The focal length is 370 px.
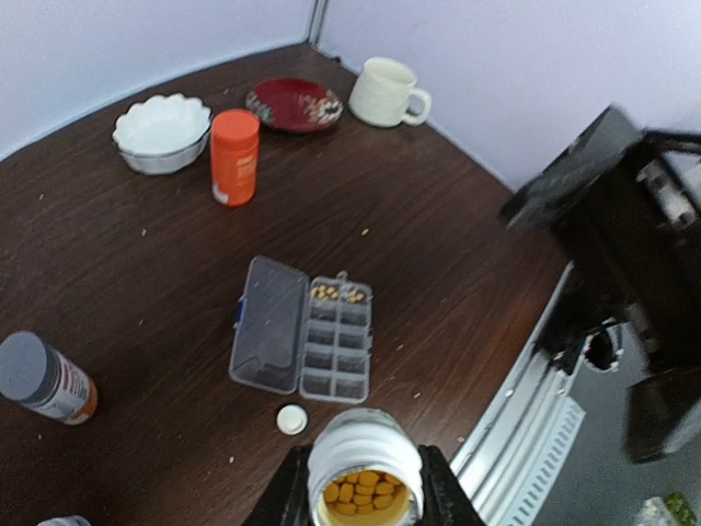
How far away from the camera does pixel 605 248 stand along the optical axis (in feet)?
0.479

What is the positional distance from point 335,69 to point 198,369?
62.3 centimetres

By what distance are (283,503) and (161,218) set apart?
16.11 inches

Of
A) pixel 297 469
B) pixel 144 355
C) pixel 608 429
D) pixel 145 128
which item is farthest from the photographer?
pixel 145 128

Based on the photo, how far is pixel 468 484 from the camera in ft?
1.065

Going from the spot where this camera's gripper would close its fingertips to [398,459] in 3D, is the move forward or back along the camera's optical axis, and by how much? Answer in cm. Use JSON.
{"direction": "back", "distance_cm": 2.3}

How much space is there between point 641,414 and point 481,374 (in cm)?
29.4

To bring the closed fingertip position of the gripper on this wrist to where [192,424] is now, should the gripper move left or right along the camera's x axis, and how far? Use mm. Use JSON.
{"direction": "left", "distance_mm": 154}

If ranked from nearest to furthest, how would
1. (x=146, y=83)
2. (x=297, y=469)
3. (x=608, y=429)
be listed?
(x=297, y=469)
(x=608, y=429)
(x=146, y=83)

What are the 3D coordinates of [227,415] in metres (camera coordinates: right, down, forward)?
(-0.122, 0.129, 0.306)

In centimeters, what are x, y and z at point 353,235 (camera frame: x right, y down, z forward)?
(-0.9, -4.8, 45.2)

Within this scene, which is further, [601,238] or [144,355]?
[144,355]

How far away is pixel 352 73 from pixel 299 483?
0.752 m

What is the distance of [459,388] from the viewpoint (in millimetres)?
383

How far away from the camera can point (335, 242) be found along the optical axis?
44.0 centimetres

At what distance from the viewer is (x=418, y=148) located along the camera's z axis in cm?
58.8

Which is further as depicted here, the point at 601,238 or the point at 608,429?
the point at 608,429

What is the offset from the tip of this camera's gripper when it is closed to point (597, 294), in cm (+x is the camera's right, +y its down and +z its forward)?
(11.1, -4.3, 5.7)

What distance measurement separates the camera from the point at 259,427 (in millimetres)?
309

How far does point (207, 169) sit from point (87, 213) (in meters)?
0.170

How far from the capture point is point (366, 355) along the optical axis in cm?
35.7

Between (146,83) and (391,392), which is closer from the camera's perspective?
(391,392)

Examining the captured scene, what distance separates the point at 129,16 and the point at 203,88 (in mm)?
185

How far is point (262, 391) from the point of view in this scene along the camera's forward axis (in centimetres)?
32.8

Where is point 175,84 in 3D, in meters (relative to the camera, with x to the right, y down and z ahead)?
(-0.321, -0.329, 0.530)

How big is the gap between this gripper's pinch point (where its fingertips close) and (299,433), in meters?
0.248

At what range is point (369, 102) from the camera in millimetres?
556
